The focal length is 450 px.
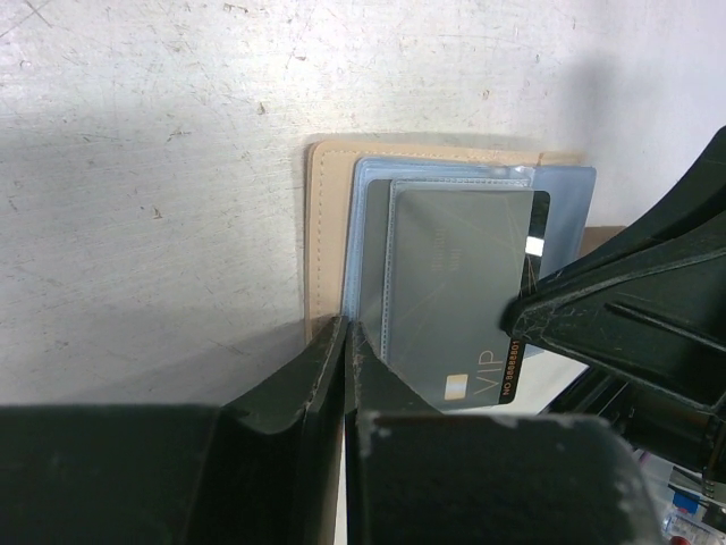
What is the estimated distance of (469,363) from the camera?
0.556 ft

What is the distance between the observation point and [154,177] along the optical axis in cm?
10.7

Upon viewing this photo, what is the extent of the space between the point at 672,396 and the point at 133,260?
0.600 feet

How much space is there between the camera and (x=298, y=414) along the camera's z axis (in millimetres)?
72

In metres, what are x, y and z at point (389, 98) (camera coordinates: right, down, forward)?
(0.010, -0.060, 0.150)

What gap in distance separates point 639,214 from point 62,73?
1.201ft

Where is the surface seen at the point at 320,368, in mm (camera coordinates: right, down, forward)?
(-9, 20, 99)

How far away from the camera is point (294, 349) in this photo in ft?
0.469

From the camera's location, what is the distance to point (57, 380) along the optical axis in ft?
0.332

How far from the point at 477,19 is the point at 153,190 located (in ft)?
0.457

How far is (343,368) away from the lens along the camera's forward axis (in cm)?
10.8

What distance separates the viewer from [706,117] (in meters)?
0.402

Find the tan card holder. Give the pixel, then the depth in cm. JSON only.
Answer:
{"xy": [323, 227], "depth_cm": 13.9}

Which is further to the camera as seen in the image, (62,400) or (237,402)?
(62,400)

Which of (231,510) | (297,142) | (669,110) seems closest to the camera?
(231,510)

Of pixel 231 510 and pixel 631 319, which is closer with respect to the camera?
pixel 231 510

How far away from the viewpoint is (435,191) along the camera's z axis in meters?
0.149

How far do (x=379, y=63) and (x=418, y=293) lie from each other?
77 millimetres
